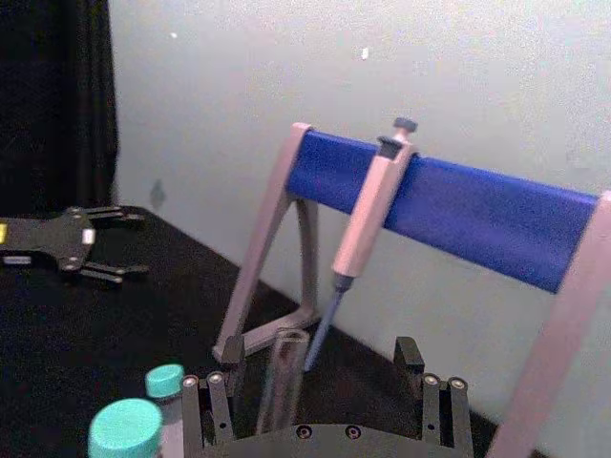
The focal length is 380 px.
What is the range offset of the point at (192, 295) behind the point at (490, 364)?
Answer:
about 15.4 centimetres
What is the range offset of the point at (39, 177) behind the point at (603, 197)?
Answer:
about 63.9 centimetres
What is the range offset of the point at (329, 32) behind the point at (516, 192)?
Answer:
about 21.3 centimetres
Tell me how far into the scene the point at (288, 154) sits, measured from the camera.
Answer:
about 39.2 centimetres
How far is the point at (192, 295) located from the point at (603, 197)?
Answer:
about 49.6 centimetres
